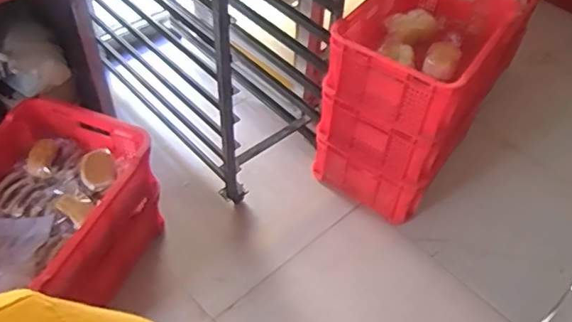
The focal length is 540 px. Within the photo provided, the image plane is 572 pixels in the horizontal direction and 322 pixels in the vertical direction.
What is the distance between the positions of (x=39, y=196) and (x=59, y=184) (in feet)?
0.175

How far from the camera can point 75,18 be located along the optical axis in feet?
4.506

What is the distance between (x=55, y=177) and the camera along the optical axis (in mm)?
1372

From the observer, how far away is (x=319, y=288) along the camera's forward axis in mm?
1444

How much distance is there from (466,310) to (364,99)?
0.624m

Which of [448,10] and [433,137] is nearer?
[433,137]

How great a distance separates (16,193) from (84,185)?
6.60 inches

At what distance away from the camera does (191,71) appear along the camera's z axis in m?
2.235

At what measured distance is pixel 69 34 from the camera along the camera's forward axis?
1.384 meters

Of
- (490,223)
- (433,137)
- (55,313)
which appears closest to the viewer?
(55,313)

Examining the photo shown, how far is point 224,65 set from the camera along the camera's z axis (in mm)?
1212

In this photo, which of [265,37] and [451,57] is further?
[265,37]

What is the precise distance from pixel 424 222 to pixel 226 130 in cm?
67.5

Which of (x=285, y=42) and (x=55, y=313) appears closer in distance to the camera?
(x=55, y=313)

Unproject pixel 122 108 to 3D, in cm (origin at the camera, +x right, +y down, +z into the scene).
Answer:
(-59.4, -19.2, 197.3)

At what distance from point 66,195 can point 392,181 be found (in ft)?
2.819

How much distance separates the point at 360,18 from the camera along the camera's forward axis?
1.466m

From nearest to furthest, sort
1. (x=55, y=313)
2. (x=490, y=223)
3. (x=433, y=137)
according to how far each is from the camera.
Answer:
(x=55, y=313)
(x=433, y=137)
(x=490, y=223)

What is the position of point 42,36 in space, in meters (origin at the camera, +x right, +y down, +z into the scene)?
(-0.604, -0.309, 1.350)

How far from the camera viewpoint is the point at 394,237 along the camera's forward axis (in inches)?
62.90

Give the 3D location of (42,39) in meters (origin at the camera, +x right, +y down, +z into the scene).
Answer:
(-0.607, -0.303, 1.353)

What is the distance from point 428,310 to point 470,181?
0.500 meters

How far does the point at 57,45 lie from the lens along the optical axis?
4.558 feet
